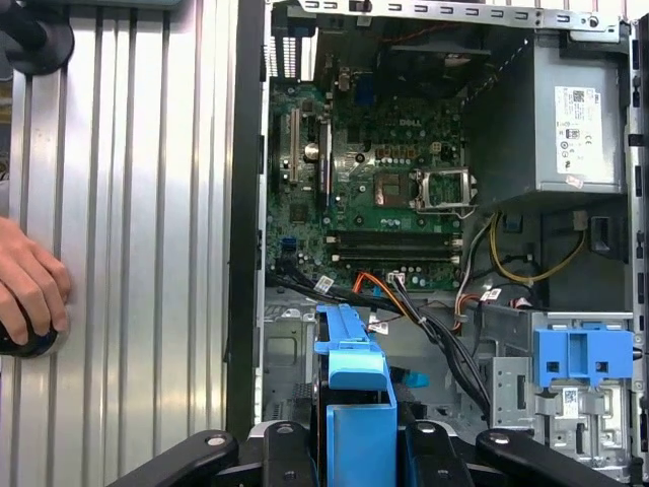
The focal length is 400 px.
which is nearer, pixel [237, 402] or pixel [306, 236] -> Pixel [237, 402]
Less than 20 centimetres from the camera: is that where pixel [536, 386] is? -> Nope
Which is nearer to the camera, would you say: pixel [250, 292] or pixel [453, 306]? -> Pixel [250, 292]
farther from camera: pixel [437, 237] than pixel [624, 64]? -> Yep
